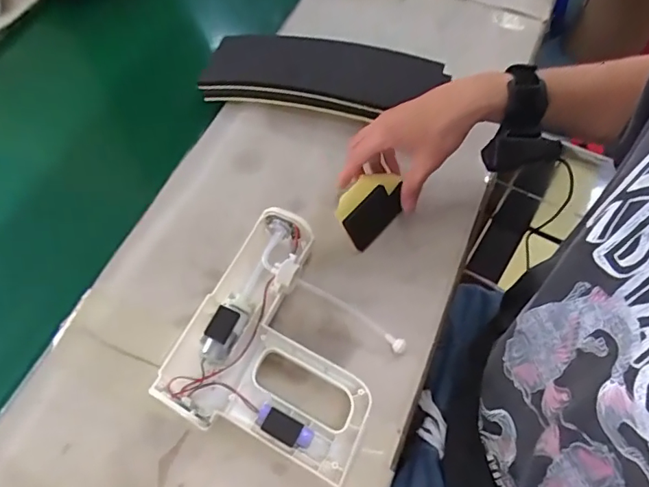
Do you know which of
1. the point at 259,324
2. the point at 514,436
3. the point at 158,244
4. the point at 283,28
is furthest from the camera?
the point at 283,28

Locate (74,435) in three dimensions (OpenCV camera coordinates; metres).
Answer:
(-0.223, 0.172, 0.455)

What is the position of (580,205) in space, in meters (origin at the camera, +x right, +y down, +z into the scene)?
(0.604, -0.090, 1.206)

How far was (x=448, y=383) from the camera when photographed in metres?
0.590

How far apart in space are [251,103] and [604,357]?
476 millimetres

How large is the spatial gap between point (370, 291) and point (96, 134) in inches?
27.06

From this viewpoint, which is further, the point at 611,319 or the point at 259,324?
the point at 259,324

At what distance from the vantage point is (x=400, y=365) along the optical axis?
47.5 cm

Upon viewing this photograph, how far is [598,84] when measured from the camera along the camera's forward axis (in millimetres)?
472

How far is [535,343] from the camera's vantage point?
1.303 feet

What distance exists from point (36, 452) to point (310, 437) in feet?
0.800

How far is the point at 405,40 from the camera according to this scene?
73.6 centimetres

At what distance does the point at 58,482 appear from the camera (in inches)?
17.32

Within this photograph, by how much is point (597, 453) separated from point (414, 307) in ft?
0.701

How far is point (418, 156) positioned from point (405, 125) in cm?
3.5

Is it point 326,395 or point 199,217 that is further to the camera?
point 199,217

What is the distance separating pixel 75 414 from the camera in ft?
1.513

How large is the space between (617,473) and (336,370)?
228 mm

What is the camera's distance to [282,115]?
2.016 feet

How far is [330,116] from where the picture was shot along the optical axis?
1.987 ft

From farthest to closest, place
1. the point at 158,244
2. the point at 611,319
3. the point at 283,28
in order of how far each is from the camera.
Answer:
1. the point at 283,28
2. the point at 158,244
3. the point at 611,319

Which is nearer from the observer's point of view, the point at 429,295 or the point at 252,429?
the point at 252,429

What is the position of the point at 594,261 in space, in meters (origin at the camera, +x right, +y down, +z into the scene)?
(0.173, 0.012, 0.326)
